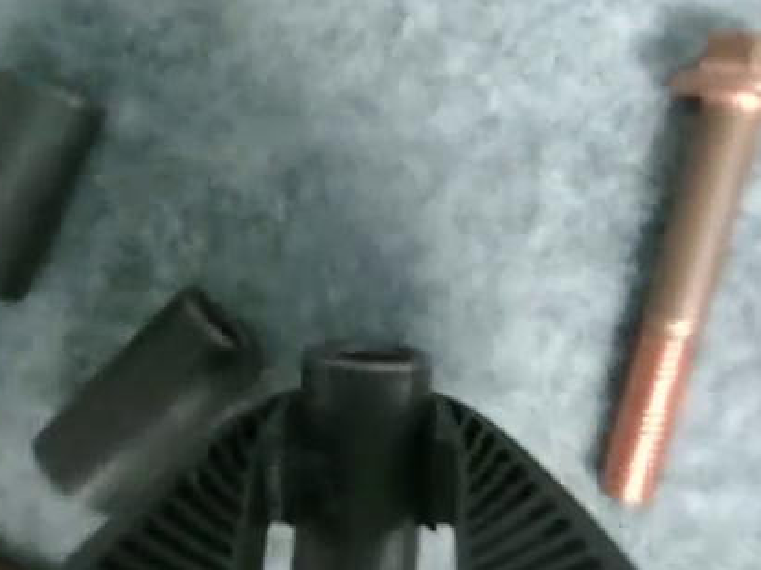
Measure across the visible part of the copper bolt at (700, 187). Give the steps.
Physical span ≈ 6.6 cm
Edge pixels: (601, 445), (760, 33)
Span in pixels = √((760 - 601)² + (445 - 33)²) = 442 px
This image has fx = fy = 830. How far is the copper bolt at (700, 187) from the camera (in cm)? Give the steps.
Depth = focal length · physical span / span in pixels = 830 · 6.6 / 442 = 12.4 cm
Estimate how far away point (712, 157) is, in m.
0.121
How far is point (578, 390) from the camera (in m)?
0.133
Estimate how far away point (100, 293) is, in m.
0.134
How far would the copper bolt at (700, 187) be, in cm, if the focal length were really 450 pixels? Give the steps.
Depth = focal length · physical span / span in pixels = 450 · 6.6 / 442 = 6.7 cm
